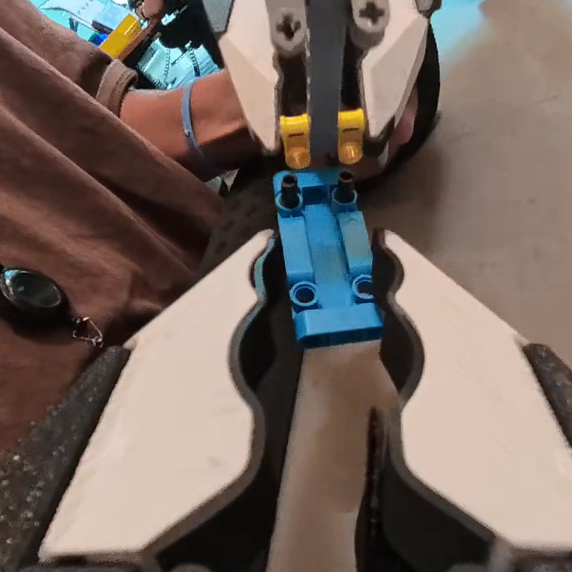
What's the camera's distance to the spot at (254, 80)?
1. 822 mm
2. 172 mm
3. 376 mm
2.
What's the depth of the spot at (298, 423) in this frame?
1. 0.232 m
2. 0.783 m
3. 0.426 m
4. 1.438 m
1.
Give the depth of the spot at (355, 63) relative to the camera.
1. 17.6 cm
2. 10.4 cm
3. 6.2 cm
1.
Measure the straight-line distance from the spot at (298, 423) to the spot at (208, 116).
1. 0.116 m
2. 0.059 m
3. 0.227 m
3.
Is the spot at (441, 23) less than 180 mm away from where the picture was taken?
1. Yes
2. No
2.
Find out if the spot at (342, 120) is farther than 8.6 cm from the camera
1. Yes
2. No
1.
